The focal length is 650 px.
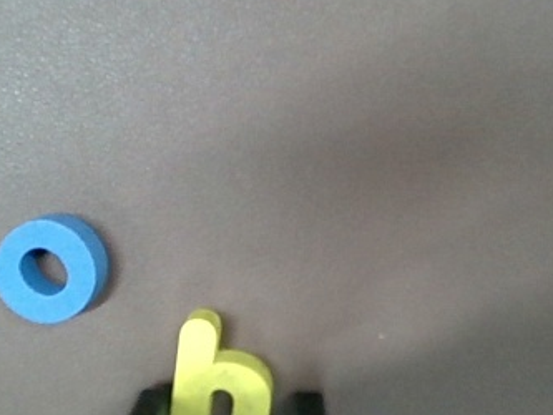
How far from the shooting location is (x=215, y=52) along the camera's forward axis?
0.144 metres

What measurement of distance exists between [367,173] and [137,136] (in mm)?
54

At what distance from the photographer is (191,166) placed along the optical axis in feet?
0.489

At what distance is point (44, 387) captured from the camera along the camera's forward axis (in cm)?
16.2

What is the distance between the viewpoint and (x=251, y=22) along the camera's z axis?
14.2cm

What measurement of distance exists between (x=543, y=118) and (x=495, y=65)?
1.6cm

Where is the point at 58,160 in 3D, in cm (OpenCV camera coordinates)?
(-5.2, -1.1, 15.2)

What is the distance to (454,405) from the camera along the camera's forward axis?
0.501 ft

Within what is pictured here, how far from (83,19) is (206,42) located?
0.029 m

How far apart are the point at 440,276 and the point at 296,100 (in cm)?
5.2

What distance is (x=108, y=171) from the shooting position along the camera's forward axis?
15.1 cm

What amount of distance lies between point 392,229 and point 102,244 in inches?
2.70

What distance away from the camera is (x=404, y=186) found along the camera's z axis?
0.476 feet

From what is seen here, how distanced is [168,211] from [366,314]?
52 mm

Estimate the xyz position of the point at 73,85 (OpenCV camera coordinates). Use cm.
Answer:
(-4.7, -2.8, 14.8)

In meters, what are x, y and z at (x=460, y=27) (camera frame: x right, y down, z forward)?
(0.040, -0.039, 0.138)

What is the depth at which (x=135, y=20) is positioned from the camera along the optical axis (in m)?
0.144

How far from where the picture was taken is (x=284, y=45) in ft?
0.467
